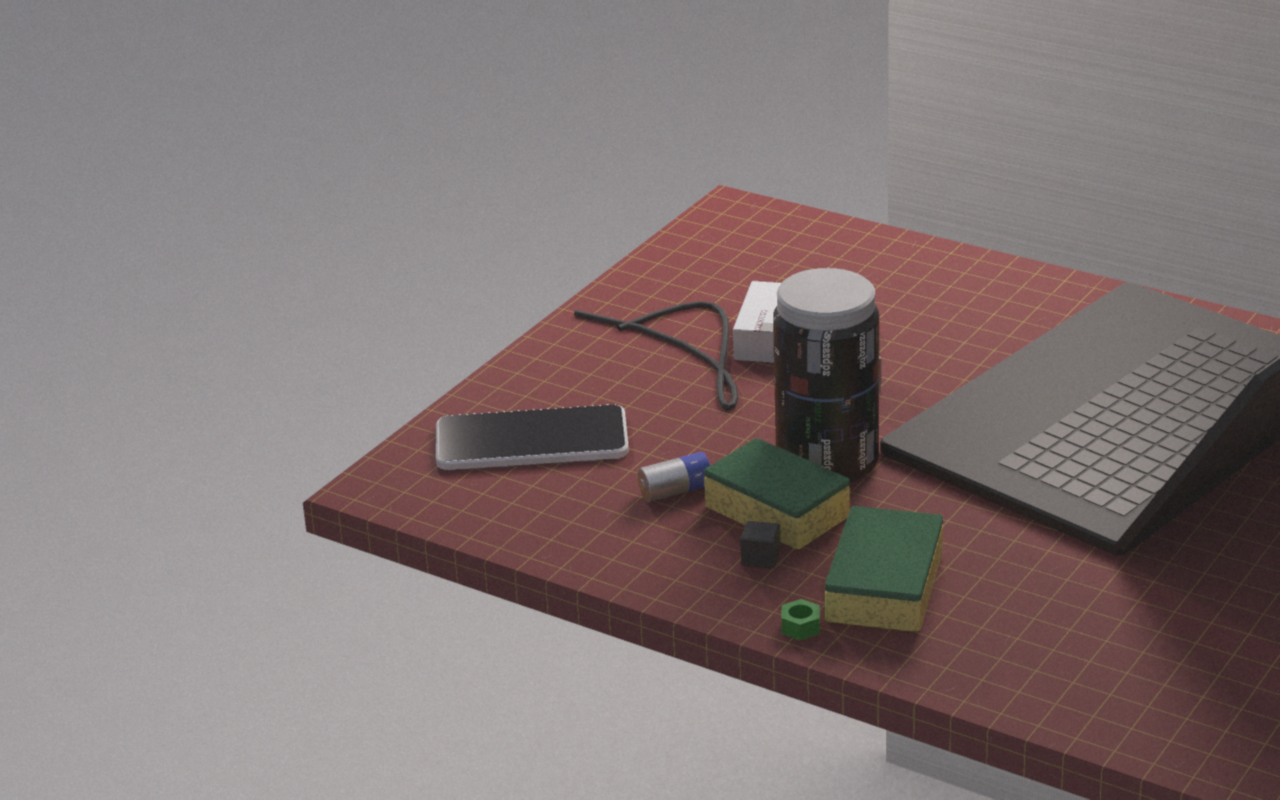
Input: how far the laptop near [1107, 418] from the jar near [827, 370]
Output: About 24 cm apart.
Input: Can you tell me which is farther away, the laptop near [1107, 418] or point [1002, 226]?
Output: Point [1002, 226] is further.
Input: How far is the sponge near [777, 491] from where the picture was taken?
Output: That's 191 cm.
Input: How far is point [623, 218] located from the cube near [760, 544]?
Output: That's roughly 253 cm.
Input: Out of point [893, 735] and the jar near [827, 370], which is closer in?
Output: Closer: the jar near [827, 370]
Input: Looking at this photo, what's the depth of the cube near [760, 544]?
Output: Approximately 187 cm.
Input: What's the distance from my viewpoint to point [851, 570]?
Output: Maybe 182 cm.
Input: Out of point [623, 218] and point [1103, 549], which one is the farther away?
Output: Point [623, 218], I'd say.
